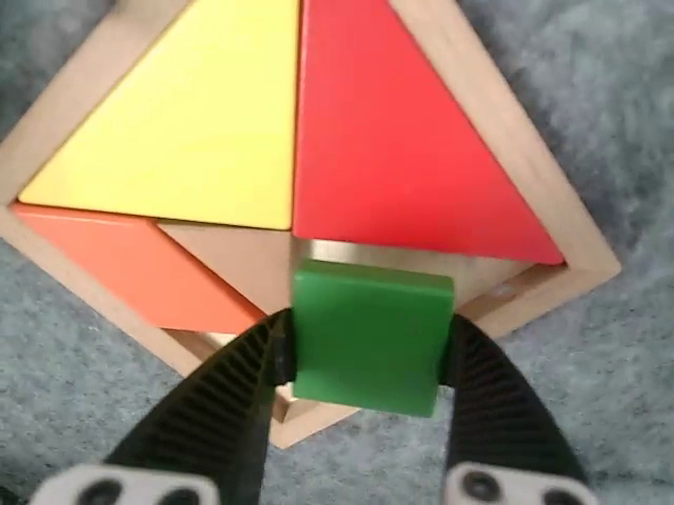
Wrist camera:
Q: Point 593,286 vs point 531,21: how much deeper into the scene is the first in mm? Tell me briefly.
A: How much farther point 593,286 is than point 531,21 from the camera: 24 millimetres.
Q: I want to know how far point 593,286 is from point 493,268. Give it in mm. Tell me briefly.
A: The distance of point 593,286 from point 493,268 is about 26 millimetres.
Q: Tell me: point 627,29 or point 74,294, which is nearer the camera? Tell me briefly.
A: From the camera's viewpoint, the closer of point 627,29 and point 74,294 is point 627,29.
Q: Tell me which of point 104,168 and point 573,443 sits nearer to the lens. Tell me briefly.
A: Of point 573,443 and point 104,168, the one nearer the lens is point 104,168.
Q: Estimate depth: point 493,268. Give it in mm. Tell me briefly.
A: Point 493,268 sits 133 millimetres from the camera.
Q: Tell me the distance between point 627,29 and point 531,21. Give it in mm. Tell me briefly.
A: The real-world distance between point 627,29 and point 531,21 is approximately 21 millimetres.
